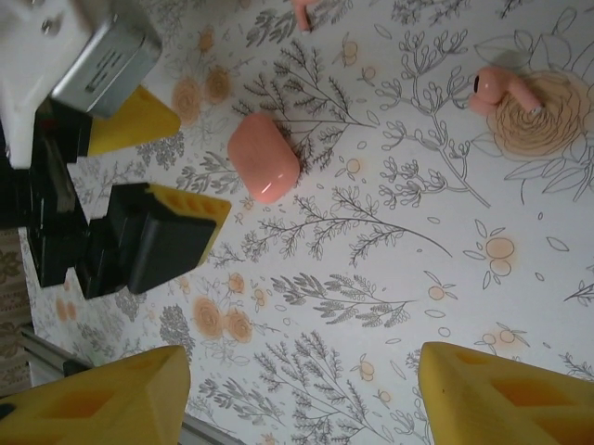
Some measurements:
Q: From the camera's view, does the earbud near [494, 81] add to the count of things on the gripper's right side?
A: Yes.
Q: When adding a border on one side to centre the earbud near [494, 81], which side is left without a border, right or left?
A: Left.
